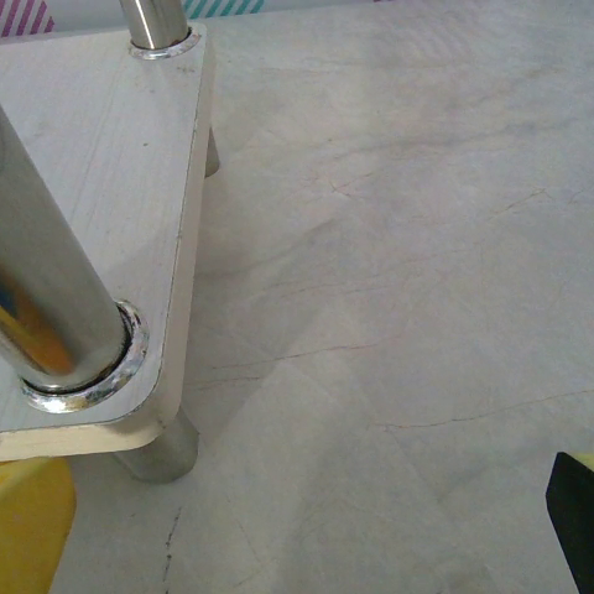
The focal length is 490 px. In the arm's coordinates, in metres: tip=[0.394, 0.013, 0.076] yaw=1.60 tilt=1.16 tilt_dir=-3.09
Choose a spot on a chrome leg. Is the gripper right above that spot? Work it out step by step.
Chrome leg: pixel (167, 458)
Spot straight below the gripper: (325, 558)
Error right in the image ≈ -0.047 m
Error up in the image ≈ 0.025 m
Image right, in the arm's axes = (cos(yaw), sin(yaw)) = (cos(1.60), sin(1.60)) = (-0.029, 1.000)
Image up, in the arm's axes = (-sin(yaw), cos(yaw)) = (-1.000, -0.029)
Move = error right × image right + error up × image up = -0.047 × (-0.029, 1.000) + 0.025 × (-1.000, -0.029) = (-0.024, -0.048) m
New position = tip + move = (0.394, 0.013) + (-0.024, -0.048) = (0.370, -0.035) m
Distance to move = √((-0.024)² + (-0.048)²) = 0.054 m
Lined up (within 0.02 m)? 0.054 ≥ 0.02, so no
